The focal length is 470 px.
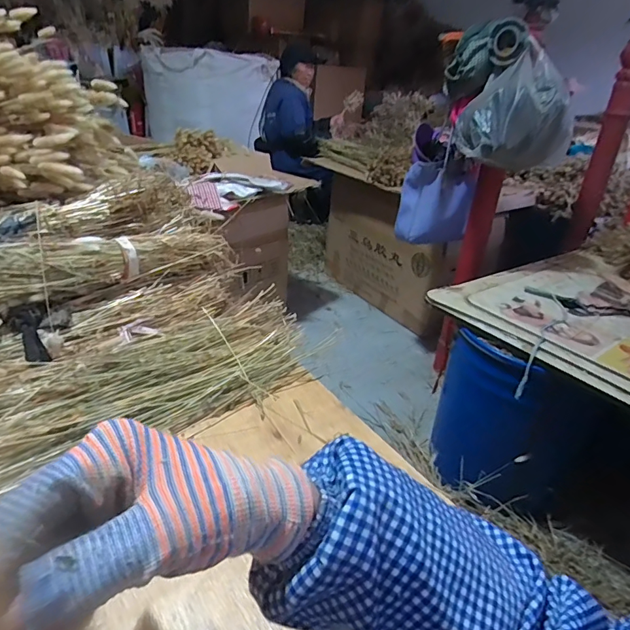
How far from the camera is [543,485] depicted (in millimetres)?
1154

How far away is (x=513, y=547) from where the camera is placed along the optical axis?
1.022ft

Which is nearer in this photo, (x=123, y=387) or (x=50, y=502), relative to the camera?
(x=50, y=502)

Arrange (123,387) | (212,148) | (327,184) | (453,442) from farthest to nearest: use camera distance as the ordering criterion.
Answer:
(327,184)
(212,148)
(453,442)
(123,387)

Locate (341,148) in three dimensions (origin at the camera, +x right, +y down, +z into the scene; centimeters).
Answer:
(13.2, -81.9, 229.4)

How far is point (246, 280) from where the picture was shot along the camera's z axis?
1690mm

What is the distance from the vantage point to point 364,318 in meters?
2.037

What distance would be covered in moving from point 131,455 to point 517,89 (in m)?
1.325

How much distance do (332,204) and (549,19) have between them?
124.2 cm

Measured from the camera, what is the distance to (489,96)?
1204 mm

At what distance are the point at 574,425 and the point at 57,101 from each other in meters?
1.174

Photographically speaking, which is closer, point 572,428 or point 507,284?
point 572,428

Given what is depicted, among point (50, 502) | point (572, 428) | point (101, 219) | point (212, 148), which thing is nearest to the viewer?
point (50, 502)

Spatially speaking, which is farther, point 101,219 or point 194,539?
point 101,219

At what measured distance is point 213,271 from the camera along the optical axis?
2.929ft

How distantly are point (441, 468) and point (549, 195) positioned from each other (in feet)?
4.645

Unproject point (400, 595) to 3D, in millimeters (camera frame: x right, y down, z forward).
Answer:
(43, 143, 237)

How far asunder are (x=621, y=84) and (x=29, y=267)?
5.525ft

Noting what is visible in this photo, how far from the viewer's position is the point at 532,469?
108.1cm

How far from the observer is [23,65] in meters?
0.784

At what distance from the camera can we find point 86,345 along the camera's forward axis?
2.278 feet

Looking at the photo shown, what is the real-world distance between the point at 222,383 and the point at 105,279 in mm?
258

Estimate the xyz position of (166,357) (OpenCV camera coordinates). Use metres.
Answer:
(-0.216, 0.062, 0.676)
